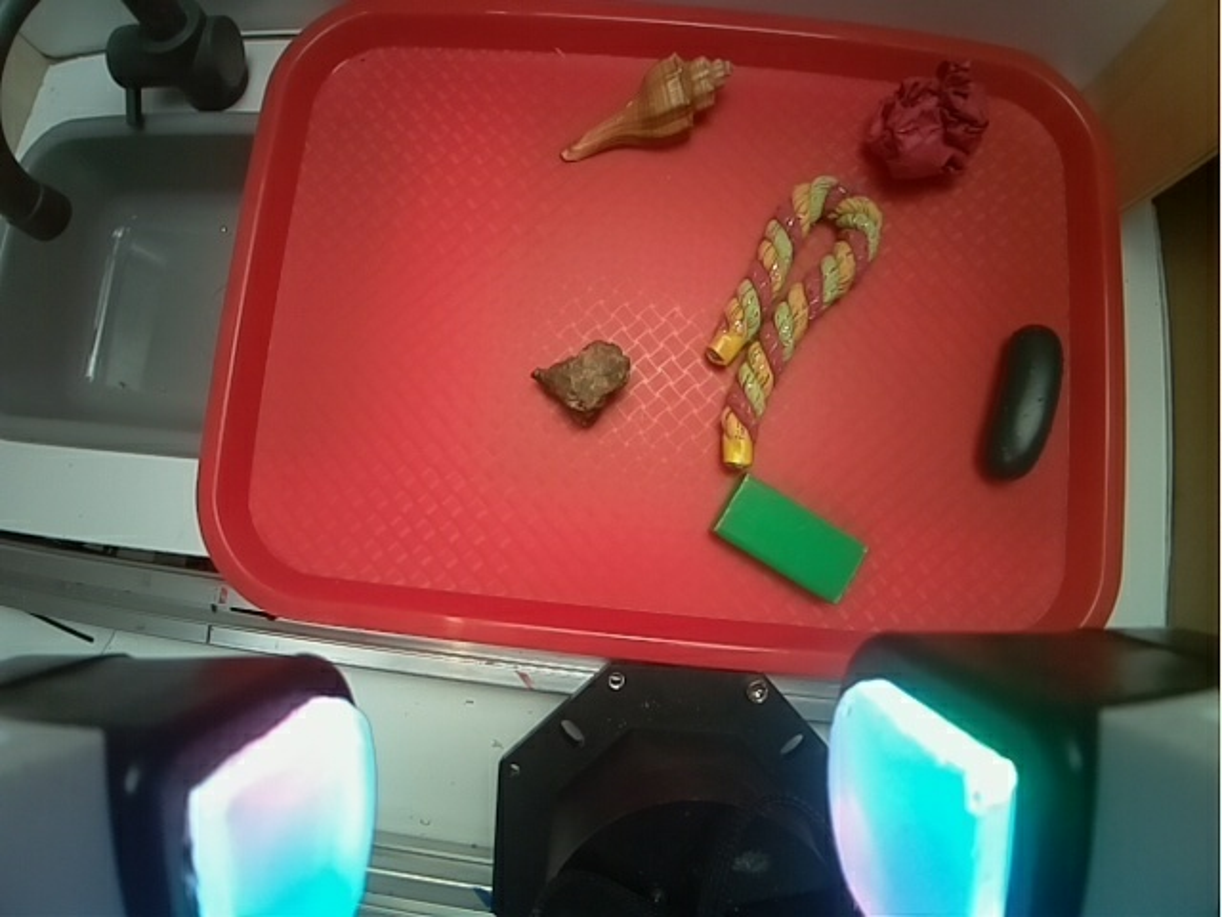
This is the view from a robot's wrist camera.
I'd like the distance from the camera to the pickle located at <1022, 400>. roughly 10.2 inches
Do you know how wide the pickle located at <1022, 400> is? roughly 1.0 inches
